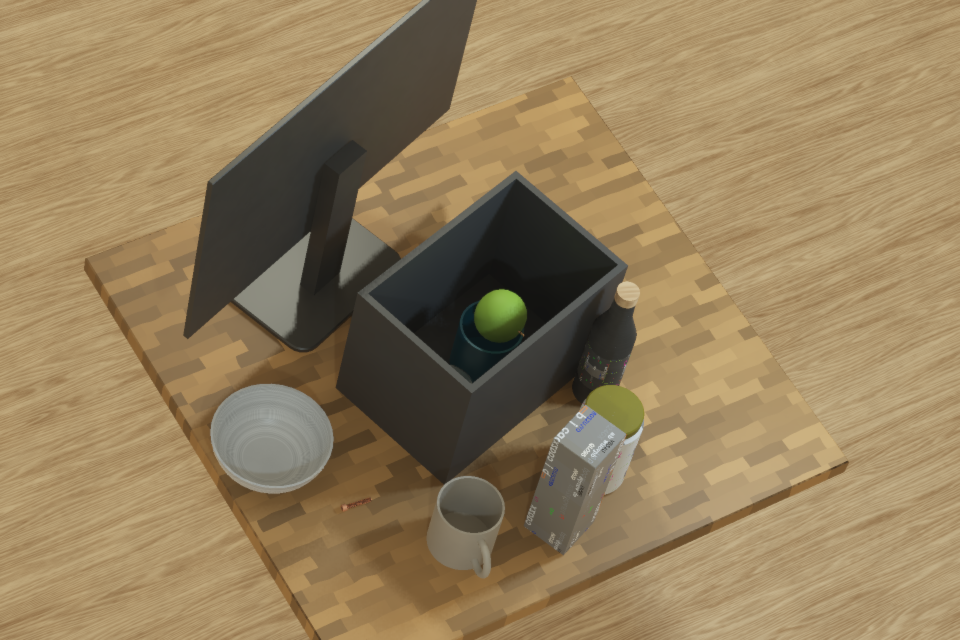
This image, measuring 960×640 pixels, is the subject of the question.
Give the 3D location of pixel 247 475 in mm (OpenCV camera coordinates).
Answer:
(-299, 200, 4164)

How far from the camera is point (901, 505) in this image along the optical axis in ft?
17.177

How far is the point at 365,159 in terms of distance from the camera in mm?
4246

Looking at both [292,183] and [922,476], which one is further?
[922,476]

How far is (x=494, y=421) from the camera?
4.191 metres

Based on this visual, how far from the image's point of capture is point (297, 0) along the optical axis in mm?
5627

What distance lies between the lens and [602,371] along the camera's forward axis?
4247 millimetres

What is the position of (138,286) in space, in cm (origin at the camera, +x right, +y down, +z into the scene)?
(-45.4, -4.5, 430.9)

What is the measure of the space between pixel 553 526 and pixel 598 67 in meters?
1.664

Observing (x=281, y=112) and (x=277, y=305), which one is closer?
(x=277, y=305)

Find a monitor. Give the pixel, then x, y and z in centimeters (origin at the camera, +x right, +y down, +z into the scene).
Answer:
(312,179), at (-21.3, -17.9, 412.6)

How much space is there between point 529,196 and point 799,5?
1.703 metres

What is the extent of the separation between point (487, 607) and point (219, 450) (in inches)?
15.66

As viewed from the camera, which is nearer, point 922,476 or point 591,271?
point 591,271

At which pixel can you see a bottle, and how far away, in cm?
(608, 344), 420.2 cm

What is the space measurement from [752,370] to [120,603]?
3.620 ft

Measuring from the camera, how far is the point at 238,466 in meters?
4.169

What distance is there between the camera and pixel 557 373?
4267mm

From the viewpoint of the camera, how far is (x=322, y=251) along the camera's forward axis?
4.253 m
